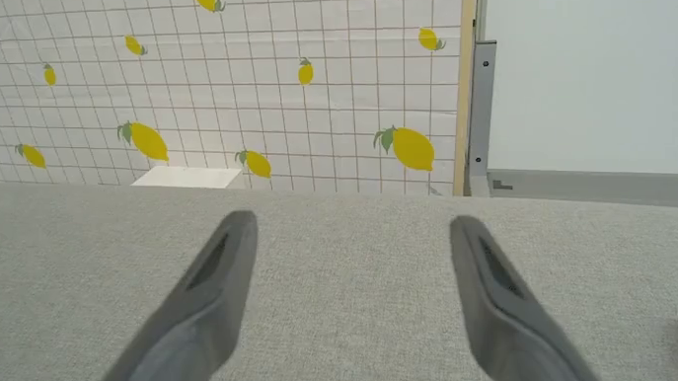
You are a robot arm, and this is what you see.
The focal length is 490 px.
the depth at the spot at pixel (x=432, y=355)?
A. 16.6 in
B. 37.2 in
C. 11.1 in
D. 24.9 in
C. 11.1 in
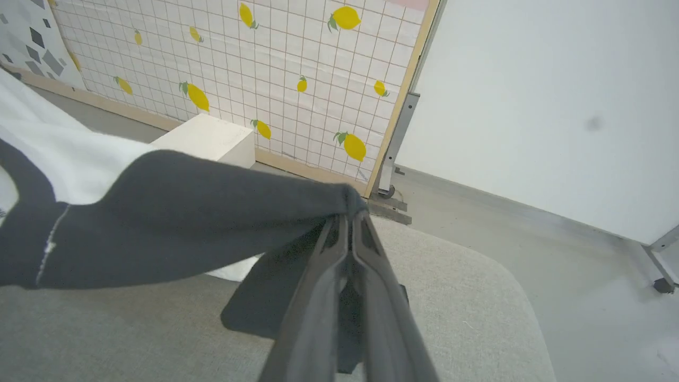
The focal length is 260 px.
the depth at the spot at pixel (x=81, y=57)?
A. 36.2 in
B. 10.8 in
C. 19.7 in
A. 36.2 in
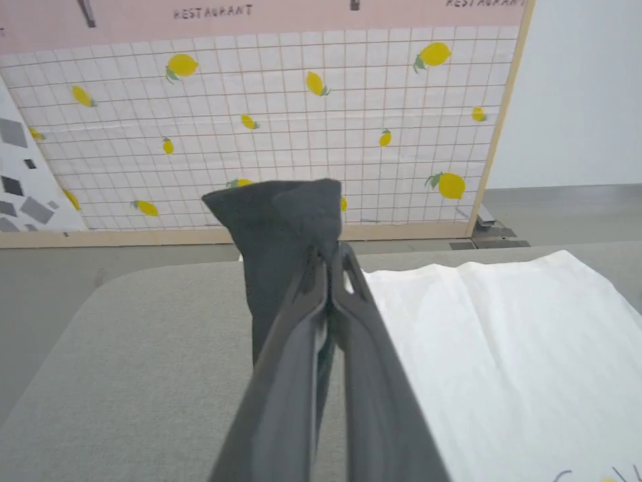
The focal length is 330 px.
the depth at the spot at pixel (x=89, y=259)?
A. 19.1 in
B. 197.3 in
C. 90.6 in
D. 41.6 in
D. 41.6 in
